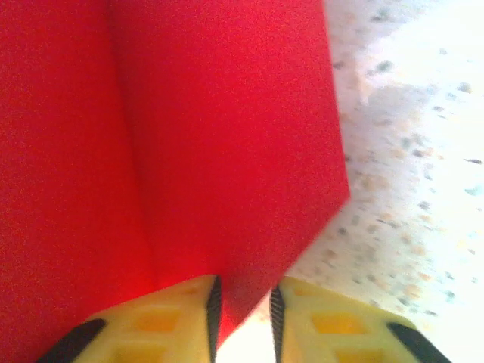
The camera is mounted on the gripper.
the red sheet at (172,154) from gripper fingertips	0.052 m
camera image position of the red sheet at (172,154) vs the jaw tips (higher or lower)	higher
